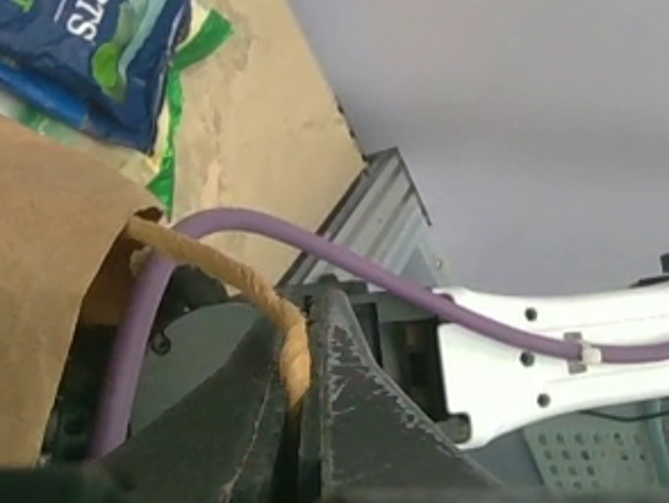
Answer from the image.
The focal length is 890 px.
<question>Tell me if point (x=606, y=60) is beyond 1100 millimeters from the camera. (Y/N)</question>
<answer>N</answer>
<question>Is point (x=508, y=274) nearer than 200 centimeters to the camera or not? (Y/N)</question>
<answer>Y</answer>
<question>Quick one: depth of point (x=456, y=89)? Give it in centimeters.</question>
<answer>87.4 centimeters, roughly.</answer>
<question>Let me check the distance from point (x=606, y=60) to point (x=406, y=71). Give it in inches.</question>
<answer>That's roughly 7.9 inches.</answer>
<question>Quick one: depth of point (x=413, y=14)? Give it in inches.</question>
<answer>Looks like 33.2 inches.</answer>
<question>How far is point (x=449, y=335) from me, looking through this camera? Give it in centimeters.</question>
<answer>35.4 centimeters, roughly.</answer>
